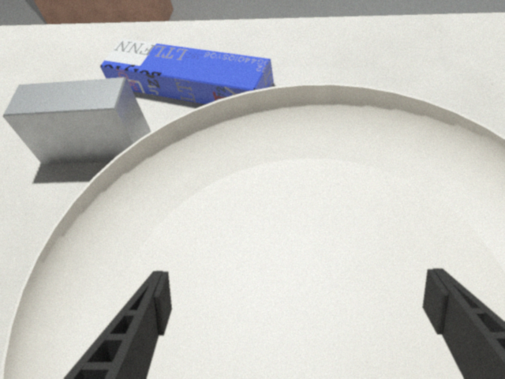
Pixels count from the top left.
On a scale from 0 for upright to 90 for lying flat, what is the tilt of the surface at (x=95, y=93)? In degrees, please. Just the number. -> 90
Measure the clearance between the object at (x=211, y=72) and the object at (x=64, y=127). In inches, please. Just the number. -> 1.1
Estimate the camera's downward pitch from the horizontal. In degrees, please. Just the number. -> 54
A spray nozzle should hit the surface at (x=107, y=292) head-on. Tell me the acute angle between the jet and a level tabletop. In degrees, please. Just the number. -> 70
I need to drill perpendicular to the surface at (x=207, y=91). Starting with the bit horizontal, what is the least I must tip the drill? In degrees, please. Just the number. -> 0
